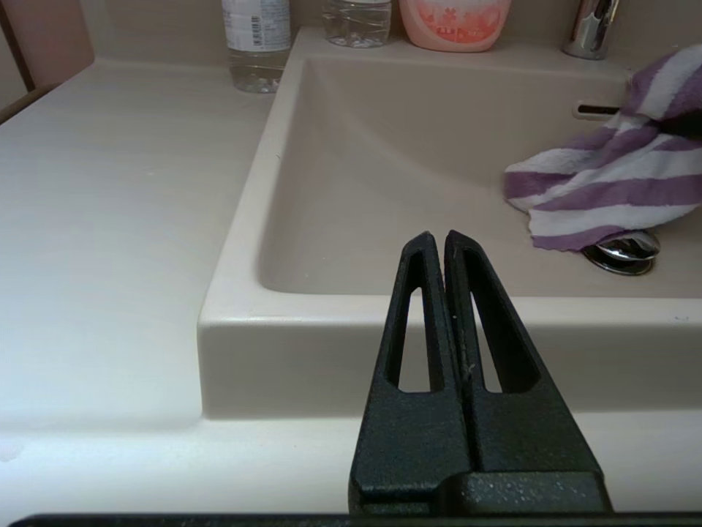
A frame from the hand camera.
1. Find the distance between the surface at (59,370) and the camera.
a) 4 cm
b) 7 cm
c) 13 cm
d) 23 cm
d)
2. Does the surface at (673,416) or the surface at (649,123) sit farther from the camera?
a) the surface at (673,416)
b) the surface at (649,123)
b)
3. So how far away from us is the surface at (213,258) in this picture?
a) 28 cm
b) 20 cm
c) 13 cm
a)
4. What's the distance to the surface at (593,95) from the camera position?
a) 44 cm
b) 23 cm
a)
